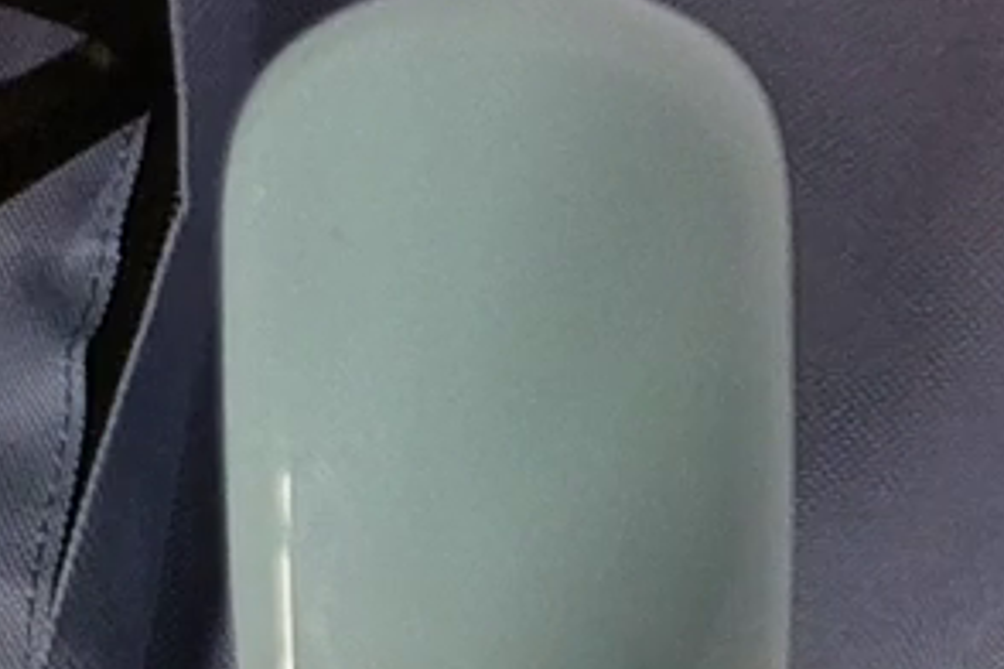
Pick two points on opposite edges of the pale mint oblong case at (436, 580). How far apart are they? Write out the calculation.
Physical span ≈ 2.9 cm
Edges: (233, 580), (787, 580)
Apparent span = 787 - 233 = 554 px
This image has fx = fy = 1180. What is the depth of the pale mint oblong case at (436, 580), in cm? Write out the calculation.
Distance from the camera = focal length · physical span / apparent span = 1180 · 2.9 / 554 = 6.2 cm
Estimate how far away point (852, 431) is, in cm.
15.1
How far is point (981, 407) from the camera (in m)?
0.15
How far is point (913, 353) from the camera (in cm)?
15.2
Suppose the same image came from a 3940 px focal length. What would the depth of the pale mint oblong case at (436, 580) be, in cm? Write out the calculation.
Distance from the camera = focal length · physical span / apparent span = 3940 · 2.9 / 554 = 20.6 cm
